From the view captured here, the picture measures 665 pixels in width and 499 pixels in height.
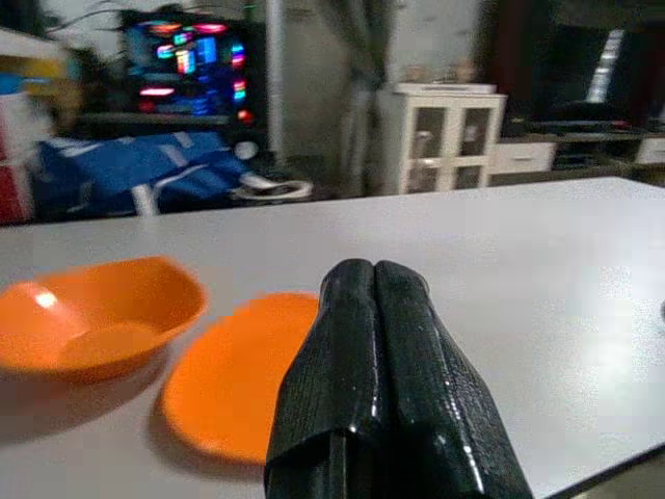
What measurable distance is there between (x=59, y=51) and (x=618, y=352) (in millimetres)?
1198

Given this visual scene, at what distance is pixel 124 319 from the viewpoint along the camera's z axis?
0.44 m

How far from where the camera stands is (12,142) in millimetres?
738

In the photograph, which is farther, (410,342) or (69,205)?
(69,205)

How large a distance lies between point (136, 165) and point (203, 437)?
1.978ft

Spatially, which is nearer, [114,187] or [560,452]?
[560,452]

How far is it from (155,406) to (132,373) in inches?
2.12

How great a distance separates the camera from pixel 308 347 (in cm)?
7.1

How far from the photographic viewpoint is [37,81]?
2.693ft

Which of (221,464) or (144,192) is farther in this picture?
(144,192)

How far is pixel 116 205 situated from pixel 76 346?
418 millimetres

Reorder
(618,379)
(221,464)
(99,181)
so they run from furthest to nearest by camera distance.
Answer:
(99,181) > (618,379) > (221,464)

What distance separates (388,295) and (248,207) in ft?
2.75

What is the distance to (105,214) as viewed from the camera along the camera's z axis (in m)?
0.77

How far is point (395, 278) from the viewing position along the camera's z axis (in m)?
0.09

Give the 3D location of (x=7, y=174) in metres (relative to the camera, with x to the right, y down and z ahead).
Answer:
(-0.558, -0.126, 0.711)

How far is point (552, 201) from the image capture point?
37.26 inches

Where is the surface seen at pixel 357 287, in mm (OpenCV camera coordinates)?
(4, 7, 82)

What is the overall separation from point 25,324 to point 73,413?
0.11m

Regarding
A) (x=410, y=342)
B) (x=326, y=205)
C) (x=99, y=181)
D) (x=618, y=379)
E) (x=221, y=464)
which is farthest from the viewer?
(x=326, y=205)

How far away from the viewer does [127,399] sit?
0.35 meters

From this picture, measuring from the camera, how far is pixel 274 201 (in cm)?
91.1

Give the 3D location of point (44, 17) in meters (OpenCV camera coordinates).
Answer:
(-0.749, -0.590, 1.075)
